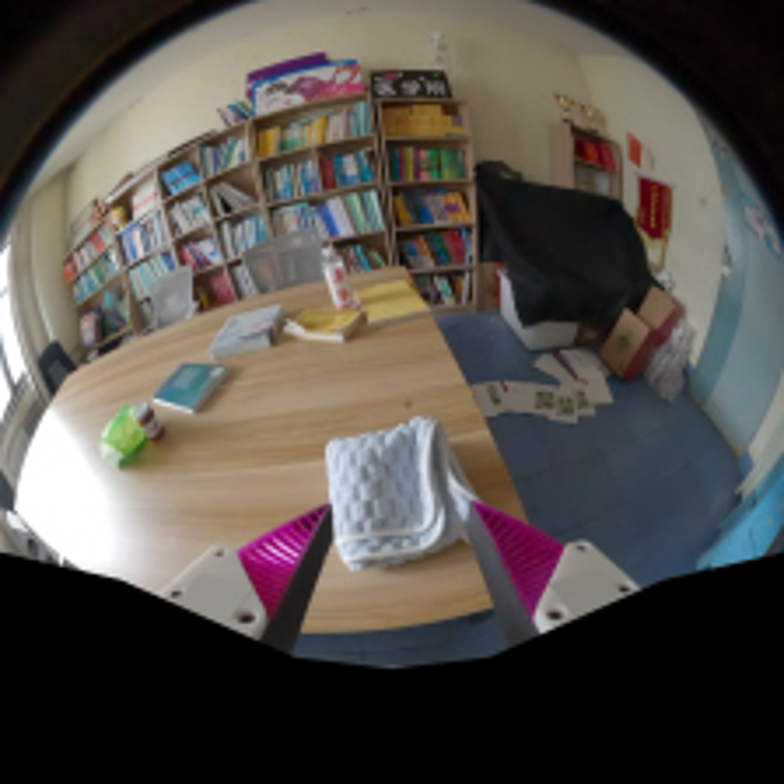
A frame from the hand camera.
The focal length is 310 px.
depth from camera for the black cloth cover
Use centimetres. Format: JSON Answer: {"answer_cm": 155.7}
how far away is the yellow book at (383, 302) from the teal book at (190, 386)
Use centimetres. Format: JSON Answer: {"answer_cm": 62.3}
